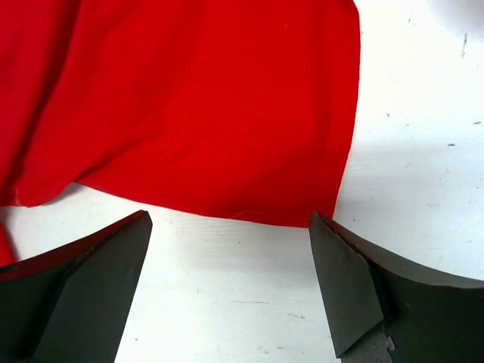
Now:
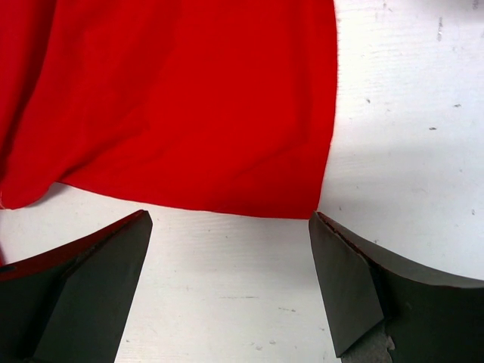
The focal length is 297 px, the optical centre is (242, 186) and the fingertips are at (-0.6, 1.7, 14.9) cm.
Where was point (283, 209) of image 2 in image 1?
[298, 217]
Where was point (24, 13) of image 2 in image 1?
[47, 12]
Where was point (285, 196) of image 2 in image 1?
[300, 205]
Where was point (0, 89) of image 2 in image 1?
[20, 88]
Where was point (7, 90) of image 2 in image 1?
[27, 89]
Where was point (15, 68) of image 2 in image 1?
[36, 67]
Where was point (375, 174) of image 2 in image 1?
[391, 188]
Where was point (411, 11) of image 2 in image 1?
[436, 26]
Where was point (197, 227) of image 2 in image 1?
[210, 231]
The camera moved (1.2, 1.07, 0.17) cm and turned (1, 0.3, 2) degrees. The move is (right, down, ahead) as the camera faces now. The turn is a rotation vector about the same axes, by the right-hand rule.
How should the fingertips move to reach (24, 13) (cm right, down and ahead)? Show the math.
In image 1: (47, 12)
Lens distortion: small
Corrected for the turn = (47, 12) rotated by (-1, -0.3, -2) degrees = (41, 25)
Disparity in x = 41 - 24 = 17 px
Pixels from centre = 41 - 242 = -201 px
Depth = (focal length * move right - pixels from centre * move ahead) / disparity = (297 * 1.2 - (-201) * 0.17) / 17 = (356.4 - (-34.17)) / 17 = 390.57 / 17 = 23.0 cm
Right of the camera: about -17.1 cm
Down from the camera: about -13.5 cm
From the fingertips = (right, down, depth) - fingertips = (-17.1, -13.5, 23.0) - (-0.6, 1.7, 14.9) = (-16.5, -15.2, 8.1) cm
Would closing now pinch that exact spot? no
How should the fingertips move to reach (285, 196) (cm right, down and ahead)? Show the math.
In image 1: (300, 205)
Lens distortion: small
Corrected for the turn = (300, 205) rotated by (-1, -0.3, -2) degrees = (299, 208)
Disparity in x = 299 - 285 = 14 px
Pixels from centre = 299 - 242 = 57 px
Depth = (focal length * move right - pixels from centre * move ahead) / disparity = (297 * 1.2 - 57 * 0.17) / 14 = (356.4 - 9.69) / 14 = 346.71 / 14 = 24.8 cm
Right of the camera = (x - centre x) * depth / focal length = (285 - 242) * 24.8 / 297 = 3.6 cm
Down from the camera = (y - centre y) * depth / focal length = (196 - 186) * 24.8 / 297 = 0.8 cm
From the fingertips = (right, down, depth) - fingertips = (3.6, 0.8, 24.8) - (-0.6, 1.7, 14.9) = (4.2, -0.9, 9.9) cm
Would closing now pinch that exact spot? no
